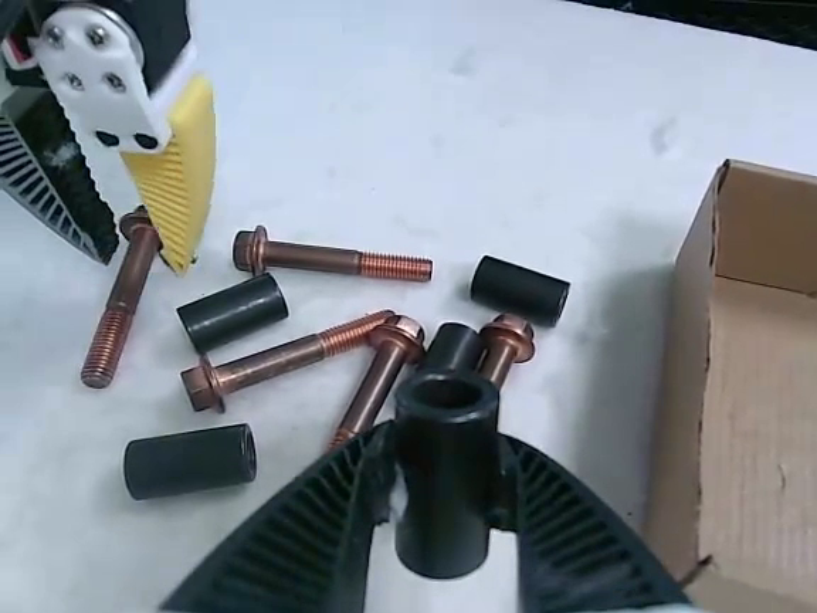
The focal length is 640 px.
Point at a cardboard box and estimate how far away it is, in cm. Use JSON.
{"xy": [780, 486], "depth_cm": 20.0}
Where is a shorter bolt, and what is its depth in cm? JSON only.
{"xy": [505, 334], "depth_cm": 21.9}
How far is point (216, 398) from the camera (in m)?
0.200
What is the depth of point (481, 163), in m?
0.284
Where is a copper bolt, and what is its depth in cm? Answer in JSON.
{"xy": [206, 382], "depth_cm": 19.7}
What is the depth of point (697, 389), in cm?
17.6
